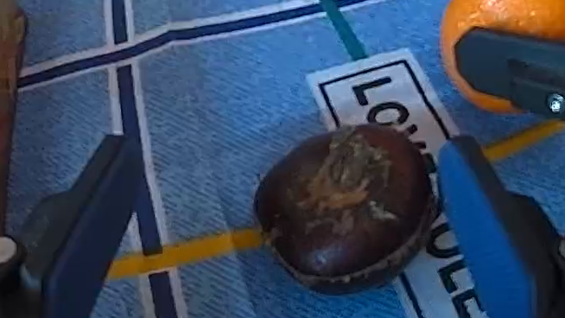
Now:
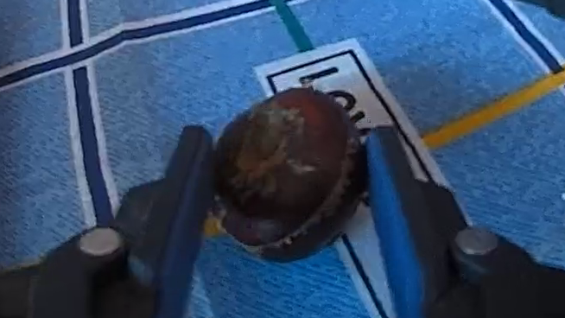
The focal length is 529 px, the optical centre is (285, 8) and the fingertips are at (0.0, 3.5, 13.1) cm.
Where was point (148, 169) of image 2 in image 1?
[196, 177]
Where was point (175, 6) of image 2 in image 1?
[225, 7]
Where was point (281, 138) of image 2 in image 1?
[365, 175]
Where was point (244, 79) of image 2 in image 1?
[296, 87]
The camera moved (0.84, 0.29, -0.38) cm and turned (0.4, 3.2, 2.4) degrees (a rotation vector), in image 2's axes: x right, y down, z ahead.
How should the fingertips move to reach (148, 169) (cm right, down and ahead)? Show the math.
Same point in image 1: (196, 177)
Lens distortion: too large to triangulate
Estimated depth ≈ 14.6 cm
Right of the camera ≈ -4.0 cm
Down from the camera ≈ 4.7 cm
From the fingertips = (right, down, depth) - fingertips = (-4.0, 4.7, 14.6) - (0.0, 3.5, 13.1) = (-4.0, 1.2, 1.5) cm
If I closed now, would that point be between the fingertips? maybe
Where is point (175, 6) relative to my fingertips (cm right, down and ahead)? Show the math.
Same point in image 1: (225, 7)
Lens distortion: small
Without the rotation = (225, 7) rotated by (-0.4, -3.2, -2.4) degrees = (195, 14)
Disparity in x = 195 - 175 = 20 px
Pixels from centre = 195 - 285 = -90 px
Depth = (focal length * move right - pixels from centre * move ahead) / disparity = (529 * 0.84 - (-90) * (-0.38)) / 20 = (444.36 - 34.2) / 20 = 410.16 / 20 = 20.5 cm
Right of the camera = (x - centre x) * depth / focal length = (175 - 285) * 20.5 / 529 = -4.3 cm
Down from the camera = (y - centre y) * depth / focal length = (6 - 8) * 20.5 / 529 = -0.1 cm
From the fingertips = (right, down, depth) - fingertips = (-4.3, -0.1, 20.5) - (0.0, 3.5, 13.1) = (-4.3, -3.6, 7.4) cm
If I closed now, would that point be between the fingertips? no
